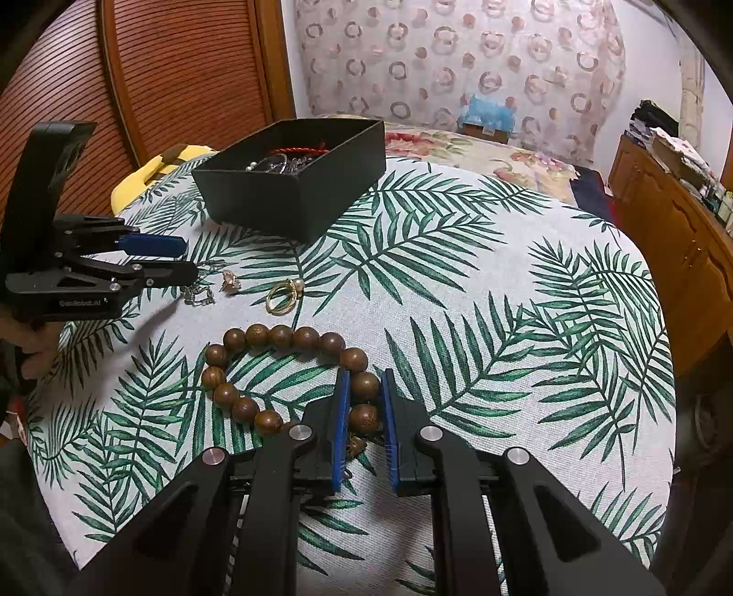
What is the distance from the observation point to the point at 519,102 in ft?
4.19

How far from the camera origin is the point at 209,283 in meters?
0.18

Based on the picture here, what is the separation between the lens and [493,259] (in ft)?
0.58

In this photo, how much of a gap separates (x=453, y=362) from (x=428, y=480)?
0.08 metres

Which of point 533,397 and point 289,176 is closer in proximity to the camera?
point 533,397

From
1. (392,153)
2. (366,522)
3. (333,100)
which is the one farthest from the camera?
(333,100)

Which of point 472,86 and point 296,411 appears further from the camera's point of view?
point 472,86

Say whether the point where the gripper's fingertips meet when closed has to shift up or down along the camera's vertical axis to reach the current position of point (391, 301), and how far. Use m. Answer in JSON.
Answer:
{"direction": "up", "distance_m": 0.041}

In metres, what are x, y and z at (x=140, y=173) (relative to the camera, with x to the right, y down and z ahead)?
(-0.585, -0.352, 0.496)

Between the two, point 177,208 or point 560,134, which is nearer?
point 177,208

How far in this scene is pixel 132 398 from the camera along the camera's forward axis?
12.8 cm

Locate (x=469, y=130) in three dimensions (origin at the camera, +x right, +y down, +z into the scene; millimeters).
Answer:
(657, -1118, 1427)

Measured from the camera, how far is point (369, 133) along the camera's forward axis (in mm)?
200

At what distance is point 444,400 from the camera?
12.4 cm

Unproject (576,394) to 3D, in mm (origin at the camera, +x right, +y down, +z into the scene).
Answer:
(113, 46, 115)

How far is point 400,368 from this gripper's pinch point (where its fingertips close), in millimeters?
19

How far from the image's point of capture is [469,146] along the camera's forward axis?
1.00m

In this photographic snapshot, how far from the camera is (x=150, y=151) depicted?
63.9 centimetres

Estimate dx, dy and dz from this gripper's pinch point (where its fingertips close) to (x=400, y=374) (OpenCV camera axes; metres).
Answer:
(0.016, -0.005, 0.004)

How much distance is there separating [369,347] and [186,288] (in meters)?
0.15

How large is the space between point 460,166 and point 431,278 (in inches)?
36.42

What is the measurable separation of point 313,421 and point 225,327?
0.333 ft

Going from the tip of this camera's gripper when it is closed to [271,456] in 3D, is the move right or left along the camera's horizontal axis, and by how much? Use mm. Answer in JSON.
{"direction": "left", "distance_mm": 27}

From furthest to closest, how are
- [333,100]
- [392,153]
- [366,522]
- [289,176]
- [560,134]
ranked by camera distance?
[333,100] → [560,134] → [392,153] → [289,176] → [366,522]

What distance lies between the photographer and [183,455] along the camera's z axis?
0.359 feet

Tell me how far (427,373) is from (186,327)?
15.2 centimetres

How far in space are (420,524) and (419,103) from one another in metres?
2.18
